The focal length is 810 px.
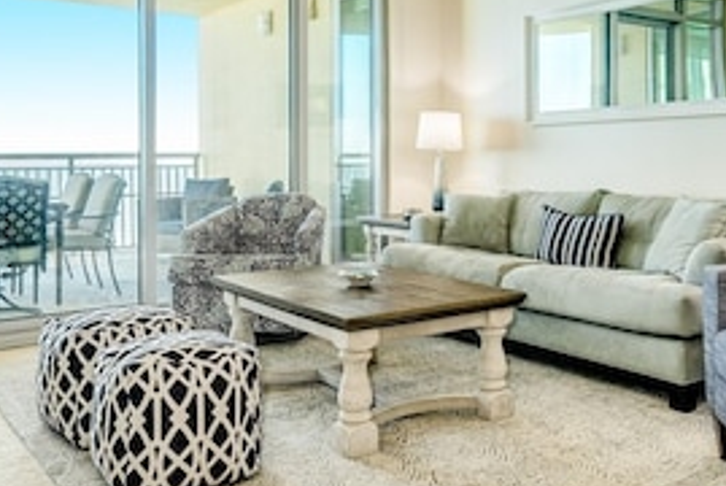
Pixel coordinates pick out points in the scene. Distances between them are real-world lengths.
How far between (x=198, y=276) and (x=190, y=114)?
1.42 m

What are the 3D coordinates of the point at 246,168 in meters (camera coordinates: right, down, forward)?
(-0.75, -0.51, 5.46)

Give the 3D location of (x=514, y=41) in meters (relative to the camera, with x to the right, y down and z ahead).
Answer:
(1.04, -1.37, 5.35)

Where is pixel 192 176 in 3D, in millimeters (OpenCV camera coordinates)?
(-1055, -438, 5243)

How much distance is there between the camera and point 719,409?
8.50 ft

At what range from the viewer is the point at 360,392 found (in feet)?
9.10

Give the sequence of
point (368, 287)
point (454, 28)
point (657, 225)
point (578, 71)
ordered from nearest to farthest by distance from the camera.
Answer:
point (368, 287) → point (657, 225) → point (578, 71) → point (454, 28)

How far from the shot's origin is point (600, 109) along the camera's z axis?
4.70 metres

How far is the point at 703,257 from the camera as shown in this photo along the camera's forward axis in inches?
126

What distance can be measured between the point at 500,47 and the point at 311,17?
1327 millimetres

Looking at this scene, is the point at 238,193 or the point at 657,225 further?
the point at 238,193

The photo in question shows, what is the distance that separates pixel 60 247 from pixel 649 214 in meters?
3.30

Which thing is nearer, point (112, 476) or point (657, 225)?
point (112, 476)

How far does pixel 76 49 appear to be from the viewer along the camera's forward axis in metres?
4.77

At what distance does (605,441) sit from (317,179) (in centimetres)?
330

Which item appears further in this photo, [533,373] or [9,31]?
[9,31]

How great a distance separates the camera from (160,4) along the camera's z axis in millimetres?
4952

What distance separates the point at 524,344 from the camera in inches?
153

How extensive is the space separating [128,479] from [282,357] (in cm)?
160

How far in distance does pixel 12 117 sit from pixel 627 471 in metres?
3.68

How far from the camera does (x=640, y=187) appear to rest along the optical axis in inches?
178

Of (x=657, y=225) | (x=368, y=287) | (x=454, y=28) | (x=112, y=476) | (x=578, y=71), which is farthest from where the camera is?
(x=454, y=28)

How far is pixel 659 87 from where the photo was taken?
4.34 metres
